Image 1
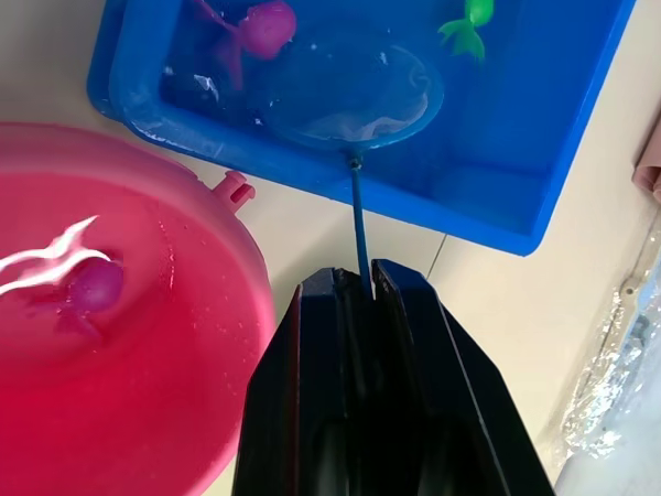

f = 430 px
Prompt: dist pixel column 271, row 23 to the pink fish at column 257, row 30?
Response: 0.6 cm

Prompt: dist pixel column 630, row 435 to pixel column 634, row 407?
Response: 3.5 cm

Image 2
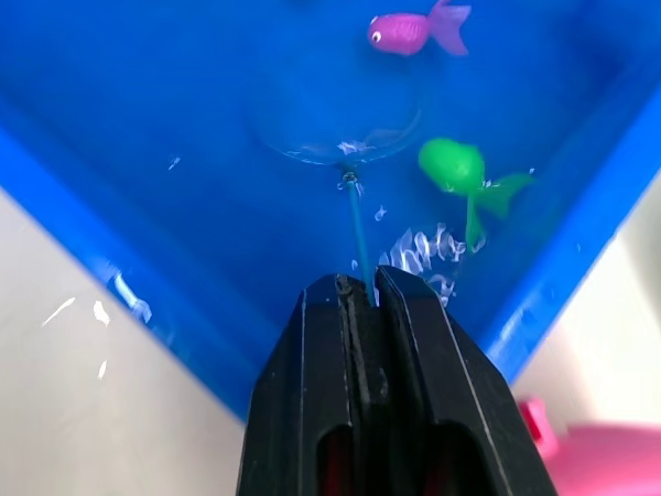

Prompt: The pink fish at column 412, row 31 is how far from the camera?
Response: 16.1 cm

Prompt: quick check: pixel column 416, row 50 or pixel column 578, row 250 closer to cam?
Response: pixel column 578, row 250

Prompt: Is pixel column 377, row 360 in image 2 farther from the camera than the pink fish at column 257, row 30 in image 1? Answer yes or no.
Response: no

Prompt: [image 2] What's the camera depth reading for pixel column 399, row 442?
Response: 6.2 cm

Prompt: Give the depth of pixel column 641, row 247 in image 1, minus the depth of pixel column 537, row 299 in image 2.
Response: 37.8 cm

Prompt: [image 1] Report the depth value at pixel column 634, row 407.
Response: 51.9 cm

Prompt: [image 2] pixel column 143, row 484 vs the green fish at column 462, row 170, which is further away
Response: pixel column 143, row 484

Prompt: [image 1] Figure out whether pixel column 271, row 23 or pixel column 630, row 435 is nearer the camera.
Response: pixel column 271, row 23

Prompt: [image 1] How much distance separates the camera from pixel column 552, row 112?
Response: 20.9 cm

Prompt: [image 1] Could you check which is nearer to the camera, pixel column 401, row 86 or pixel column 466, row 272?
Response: pixel column 401, row 86

